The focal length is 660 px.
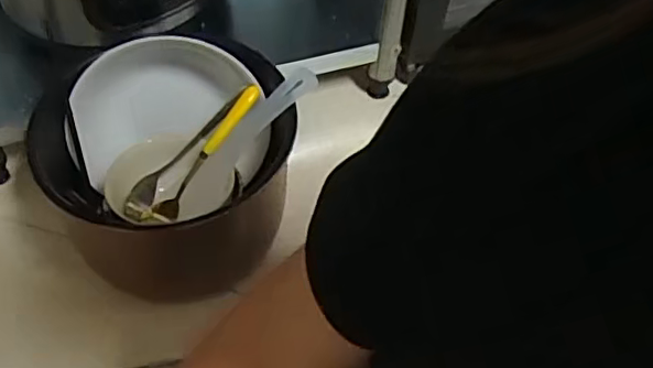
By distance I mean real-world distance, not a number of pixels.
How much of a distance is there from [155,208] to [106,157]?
100 mm

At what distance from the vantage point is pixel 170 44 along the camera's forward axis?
0.591 meters

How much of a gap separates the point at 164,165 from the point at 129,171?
0.111 ft

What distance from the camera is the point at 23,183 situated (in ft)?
2.282

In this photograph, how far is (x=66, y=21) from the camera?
0.643m

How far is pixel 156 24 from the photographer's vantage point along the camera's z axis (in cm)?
68.6

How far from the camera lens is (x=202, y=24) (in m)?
0.750

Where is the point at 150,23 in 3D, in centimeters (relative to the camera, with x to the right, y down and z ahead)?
(-19.0, -17.2, 68.1)

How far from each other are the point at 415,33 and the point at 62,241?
455 mm

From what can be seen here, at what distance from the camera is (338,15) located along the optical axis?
33.71 inches

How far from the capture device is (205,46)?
60.1cm

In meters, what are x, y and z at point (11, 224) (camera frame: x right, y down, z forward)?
(-0.346, 0.045, 0.680)

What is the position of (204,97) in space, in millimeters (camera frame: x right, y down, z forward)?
(-125, -88, 657)

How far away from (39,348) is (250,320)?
0.389 meters

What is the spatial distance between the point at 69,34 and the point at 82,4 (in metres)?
0.054

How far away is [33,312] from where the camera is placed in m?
0.662

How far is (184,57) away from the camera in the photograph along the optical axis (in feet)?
2.001
